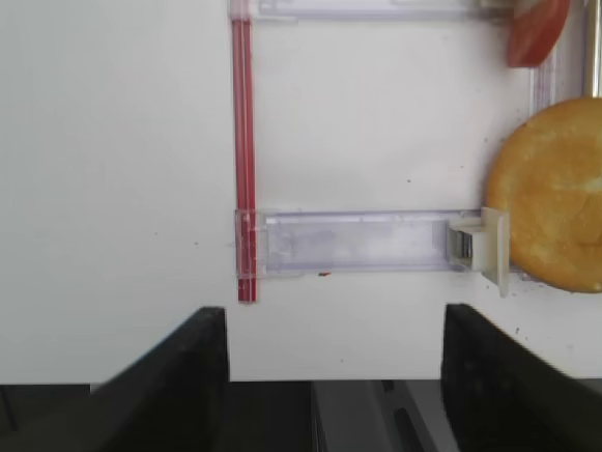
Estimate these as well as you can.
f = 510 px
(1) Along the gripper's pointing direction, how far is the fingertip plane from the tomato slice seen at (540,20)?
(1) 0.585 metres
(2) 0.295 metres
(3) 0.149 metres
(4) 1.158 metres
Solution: 3
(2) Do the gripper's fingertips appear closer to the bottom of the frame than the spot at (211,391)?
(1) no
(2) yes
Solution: 1
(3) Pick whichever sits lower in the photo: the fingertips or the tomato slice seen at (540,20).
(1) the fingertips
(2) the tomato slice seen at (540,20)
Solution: 1
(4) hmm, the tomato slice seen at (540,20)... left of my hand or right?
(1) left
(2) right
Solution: 2
